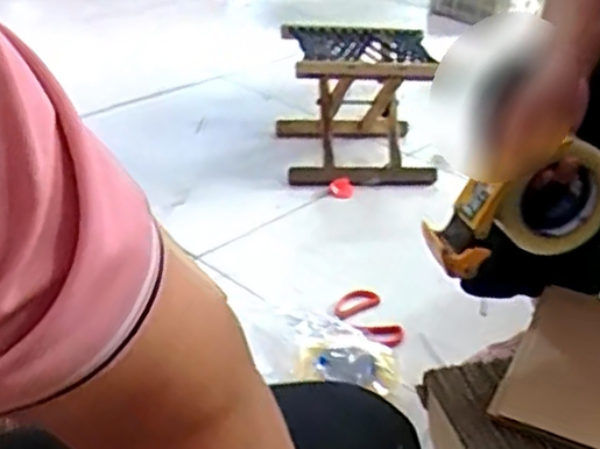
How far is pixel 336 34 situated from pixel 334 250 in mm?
537

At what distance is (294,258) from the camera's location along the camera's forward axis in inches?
61.71

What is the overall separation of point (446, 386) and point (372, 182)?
0.861m

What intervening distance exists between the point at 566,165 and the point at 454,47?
7.270ft

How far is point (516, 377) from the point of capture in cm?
79.0

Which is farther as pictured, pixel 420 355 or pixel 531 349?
pixel 420 355

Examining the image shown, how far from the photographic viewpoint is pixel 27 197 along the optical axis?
23.1 cm

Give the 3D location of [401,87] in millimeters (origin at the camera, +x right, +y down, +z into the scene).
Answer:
(210, -283, 1634)

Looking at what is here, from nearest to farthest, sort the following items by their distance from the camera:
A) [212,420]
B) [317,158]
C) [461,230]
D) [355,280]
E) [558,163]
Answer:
1. [212,420]
2. [558,163]
3. [461,230]
4. [355,280]
5. [317,158]

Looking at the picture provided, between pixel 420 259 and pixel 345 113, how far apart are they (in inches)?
22.64

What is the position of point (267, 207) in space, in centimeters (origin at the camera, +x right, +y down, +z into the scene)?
(-6.9, -3.6, 167.6)

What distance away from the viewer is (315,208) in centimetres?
159.3

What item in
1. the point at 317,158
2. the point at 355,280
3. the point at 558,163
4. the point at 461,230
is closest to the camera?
the point at 558,163

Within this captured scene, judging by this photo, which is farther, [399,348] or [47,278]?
[399,348]

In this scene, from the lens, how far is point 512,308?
45.09 inches

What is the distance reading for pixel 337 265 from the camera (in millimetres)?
1485

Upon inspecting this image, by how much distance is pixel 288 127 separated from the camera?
5.838 feet

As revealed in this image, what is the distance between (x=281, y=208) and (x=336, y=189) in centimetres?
13.1

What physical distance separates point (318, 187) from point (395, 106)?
10.42 inches

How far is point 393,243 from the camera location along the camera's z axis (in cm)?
145.5

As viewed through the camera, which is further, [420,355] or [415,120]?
[415,120]

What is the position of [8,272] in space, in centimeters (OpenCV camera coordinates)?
(-8.5, 1.4, 23.3)

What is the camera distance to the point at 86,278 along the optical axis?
0.815 feet
